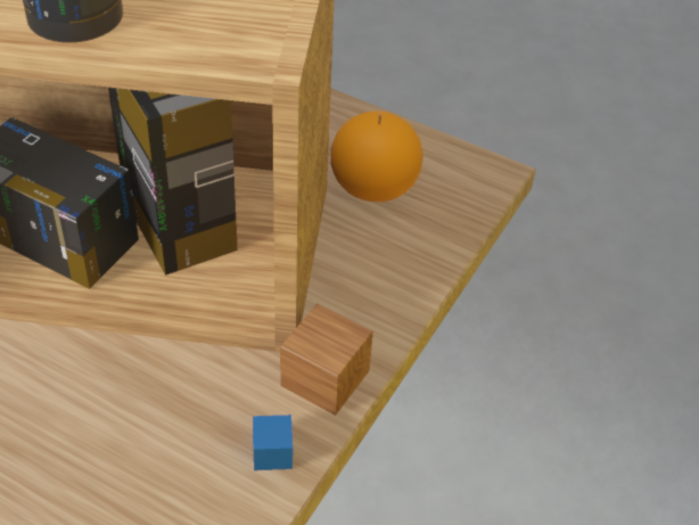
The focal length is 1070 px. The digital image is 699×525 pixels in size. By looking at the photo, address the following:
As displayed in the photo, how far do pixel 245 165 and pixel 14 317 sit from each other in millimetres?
247

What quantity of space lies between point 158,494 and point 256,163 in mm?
332

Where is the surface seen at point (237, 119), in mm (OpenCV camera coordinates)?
(-98, -126, 938)

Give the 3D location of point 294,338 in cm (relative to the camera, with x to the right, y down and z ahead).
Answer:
(-4.1, 5.7, 80.6)

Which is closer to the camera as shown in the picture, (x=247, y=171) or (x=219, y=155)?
(x=219, y=155)

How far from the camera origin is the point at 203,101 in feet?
2.557

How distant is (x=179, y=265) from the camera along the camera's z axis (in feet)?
2.909

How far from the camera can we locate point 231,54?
680mm

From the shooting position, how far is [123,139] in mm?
860

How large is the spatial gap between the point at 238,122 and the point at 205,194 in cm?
12.0

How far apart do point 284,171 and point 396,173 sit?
0.234 m

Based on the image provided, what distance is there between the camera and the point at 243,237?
921 millimetres

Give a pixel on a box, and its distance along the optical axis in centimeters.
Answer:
(179,173), 81.5 centimeters

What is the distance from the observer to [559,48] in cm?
263.4

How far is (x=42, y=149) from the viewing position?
86.3 centimetres

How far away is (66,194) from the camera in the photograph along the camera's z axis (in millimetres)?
830

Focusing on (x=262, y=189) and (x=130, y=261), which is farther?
(x=262, y=189)

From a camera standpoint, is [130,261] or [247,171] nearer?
[130,261]

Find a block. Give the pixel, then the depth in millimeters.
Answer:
[272,442], 770 millimeters
